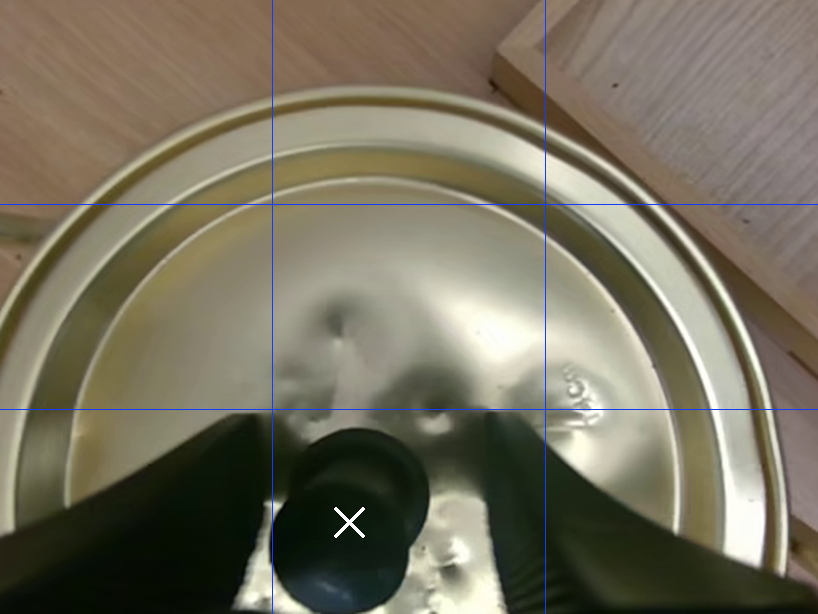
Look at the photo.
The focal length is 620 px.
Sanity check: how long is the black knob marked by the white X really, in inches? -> 1.5
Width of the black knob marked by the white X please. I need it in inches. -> 0.9
